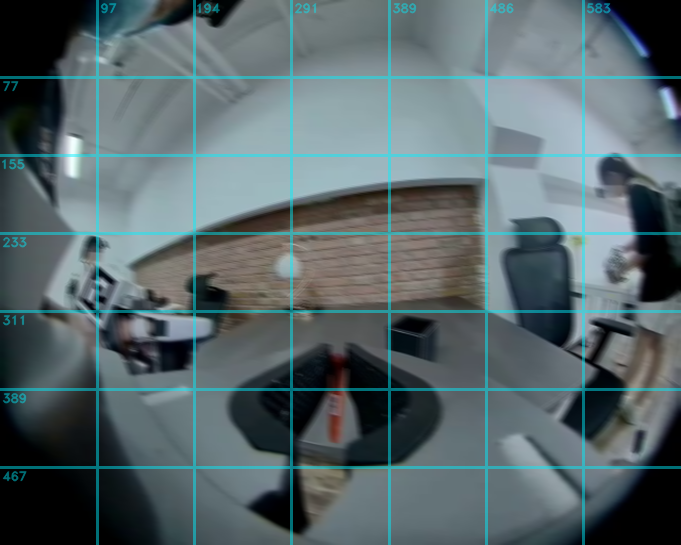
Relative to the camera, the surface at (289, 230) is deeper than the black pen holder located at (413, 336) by 29.1 in.
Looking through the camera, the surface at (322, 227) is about 38.7 in away.
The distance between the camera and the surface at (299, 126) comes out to 33.2 in.
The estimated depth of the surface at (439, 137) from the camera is 26.8 in.
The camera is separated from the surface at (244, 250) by 44.3 in.
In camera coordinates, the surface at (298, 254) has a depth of 40.5 in.
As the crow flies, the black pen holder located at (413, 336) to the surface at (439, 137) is 41.2 in.
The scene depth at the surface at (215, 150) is 39.8 in.
